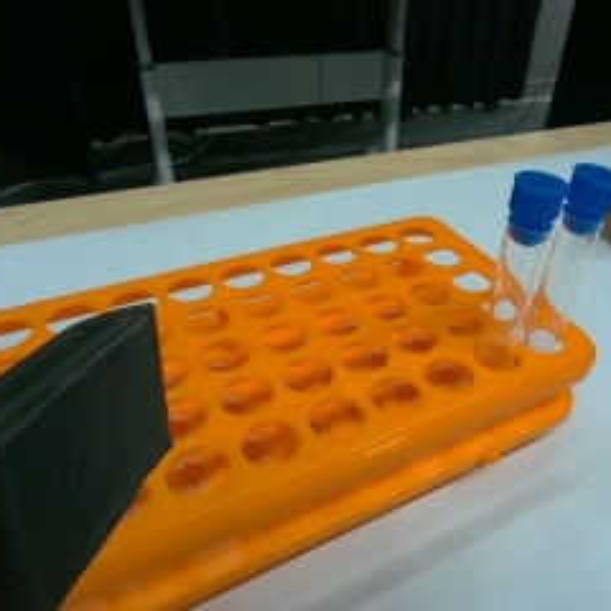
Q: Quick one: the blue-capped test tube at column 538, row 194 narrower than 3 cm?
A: Yes
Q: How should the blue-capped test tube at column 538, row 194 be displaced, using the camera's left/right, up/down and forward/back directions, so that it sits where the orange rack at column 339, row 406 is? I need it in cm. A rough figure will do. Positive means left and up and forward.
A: [+6, -7, +2]
